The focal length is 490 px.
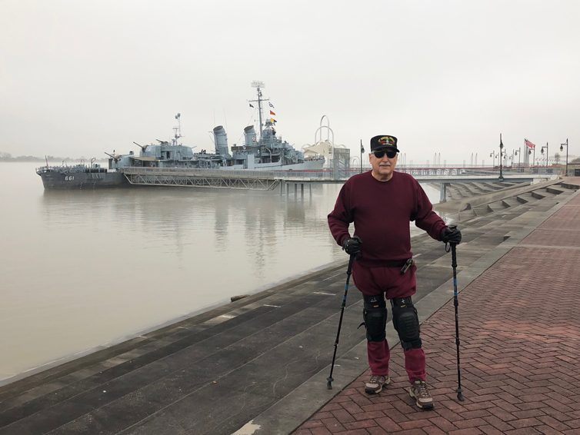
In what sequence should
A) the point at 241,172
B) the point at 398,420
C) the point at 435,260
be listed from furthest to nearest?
1. the point at 241,172
2. the point at 435,260
3. the point at 398,420

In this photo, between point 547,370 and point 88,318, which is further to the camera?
point 88,318

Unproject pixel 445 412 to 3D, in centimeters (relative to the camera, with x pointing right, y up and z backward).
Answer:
(113, -141, -354)

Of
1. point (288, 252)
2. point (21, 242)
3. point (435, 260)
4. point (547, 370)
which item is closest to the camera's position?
point (547, 370)

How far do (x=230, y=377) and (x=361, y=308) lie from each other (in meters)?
2.74

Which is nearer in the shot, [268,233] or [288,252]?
[288,252]

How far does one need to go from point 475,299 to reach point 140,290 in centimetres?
968

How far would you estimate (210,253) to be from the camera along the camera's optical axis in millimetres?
20203

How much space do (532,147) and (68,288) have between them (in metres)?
69.3

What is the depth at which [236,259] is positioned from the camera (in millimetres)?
18562

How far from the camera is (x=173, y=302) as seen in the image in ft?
39.5

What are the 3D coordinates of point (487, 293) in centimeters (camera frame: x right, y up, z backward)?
(284, -110, -703)

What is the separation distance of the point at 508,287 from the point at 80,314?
9097 mm

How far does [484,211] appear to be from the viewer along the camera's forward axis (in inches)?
1098

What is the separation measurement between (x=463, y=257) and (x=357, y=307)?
4501 millimetres

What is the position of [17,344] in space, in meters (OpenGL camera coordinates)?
(-5.13, -2.39, -9.19)

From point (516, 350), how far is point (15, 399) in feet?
15.8

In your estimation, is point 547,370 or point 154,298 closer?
point 547,370

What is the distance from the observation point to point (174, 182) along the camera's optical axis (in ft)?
255

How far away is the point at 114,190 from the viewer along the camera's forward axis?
77.4 m

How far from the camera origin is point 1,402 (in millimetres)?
4543

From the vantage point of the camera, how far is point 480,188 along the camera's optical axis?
60625 mm

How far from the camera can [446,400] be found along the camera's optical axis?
373cm
